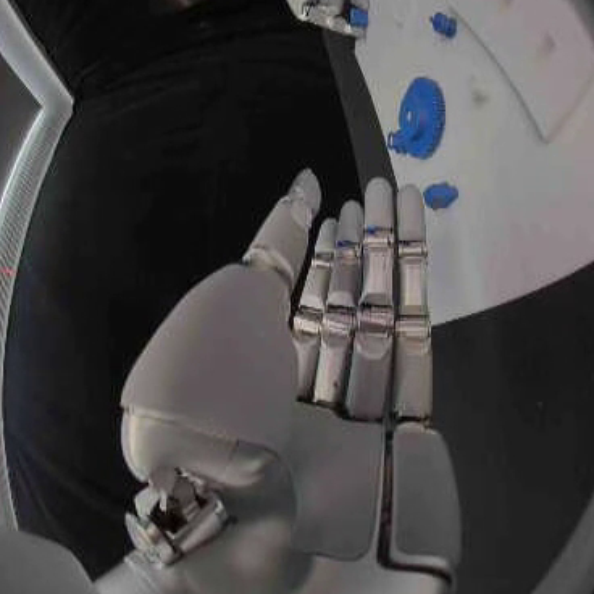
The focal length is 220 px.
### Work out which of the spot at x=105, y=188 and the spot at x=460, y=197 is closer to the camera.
Going with the spot at x=460, y=197.

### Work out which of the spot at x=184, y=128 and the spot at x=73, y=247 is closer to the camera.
Going with the spot at x=73, y=247.

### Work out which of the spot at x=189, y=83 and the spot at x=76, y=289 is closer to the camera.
Going with the spot at x=76, y=289.

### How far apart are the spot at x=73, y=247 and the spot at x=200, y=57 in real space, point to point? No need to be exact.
Roughly 97 cm.

